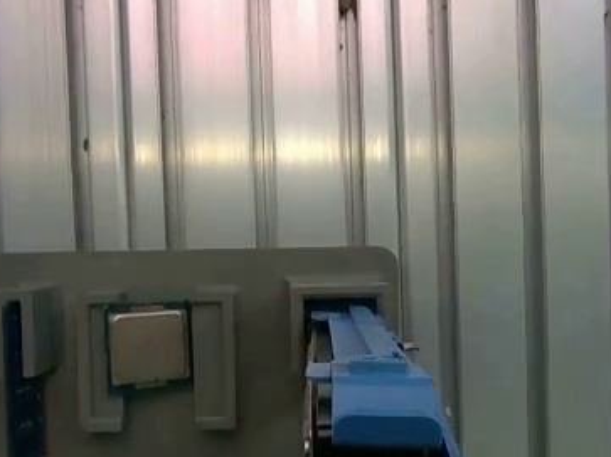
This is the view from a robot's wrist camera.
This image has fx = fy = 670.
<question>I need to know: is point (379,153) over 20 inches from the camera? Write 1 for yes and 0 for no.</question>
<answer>0</answer>
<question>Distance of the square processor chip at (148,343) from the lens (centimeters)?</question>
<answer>The distance from the camera to the square processor chip at (148,343) is 27.9 centimeters.</answer>
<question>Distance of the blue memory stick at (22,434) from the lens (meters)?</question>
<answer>From the viewpoint of this photo, the blue memory stick at (22,434) is 0.266 meters away.</answer>
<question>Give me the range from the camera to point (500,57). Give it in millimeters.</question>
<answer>The estimated depth of point (500,57) from the camera is 302 millimeters.</answer>
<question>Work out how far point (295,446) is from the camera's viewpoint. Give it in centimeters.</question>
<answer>From the lens, point (295,446) is about 28.4 centimeters away.</answer>
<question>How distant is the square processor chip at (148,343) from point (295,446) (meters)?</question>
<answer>The actual distance between point (295,446) and the square processor chip at (148,343) is close to 0.076 meters.</answer>
